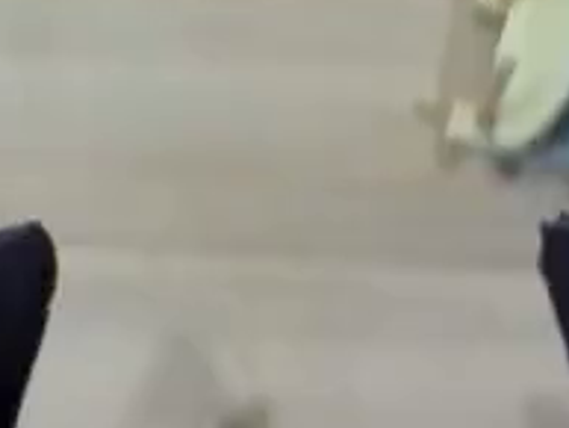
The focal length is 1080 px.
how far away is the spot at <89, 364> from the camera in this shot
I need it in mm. 440 mm.
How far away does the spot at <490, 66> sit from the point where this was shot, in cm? 49.0 cm.
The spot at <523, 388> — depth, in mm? 443 mm.
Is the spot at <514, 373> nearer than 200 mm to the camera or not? No.
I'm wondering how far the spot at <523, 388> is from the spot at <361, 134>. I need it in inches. 5.1 in.
